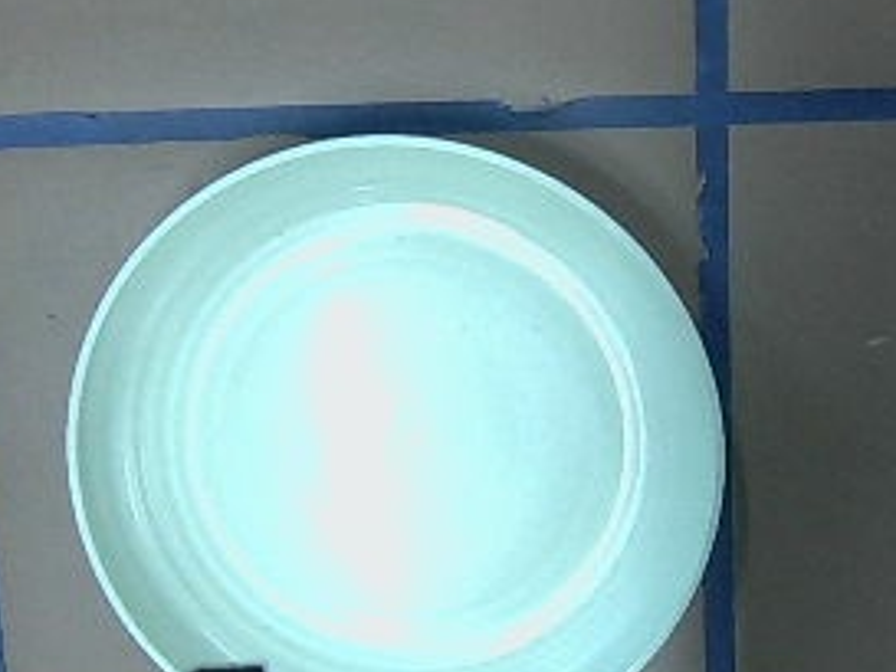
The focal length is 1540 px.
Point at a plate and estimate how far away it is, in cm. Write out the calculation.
Position in the image: (402, 431)
Edge pixels: (117, 275), (678, 621)
Span in pixels = sqrt((678 - 117)^2 + (621 - 275)^2) = 659 px
True span ≈ 20.0 cm
Distance = focal length * true span / span in pixels = 1540 * 20.0 / 659 = 46.7 cm
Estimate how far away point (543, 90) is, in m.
0.464
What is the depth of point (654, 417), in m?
0.473
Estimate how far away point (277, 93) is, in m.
0.465
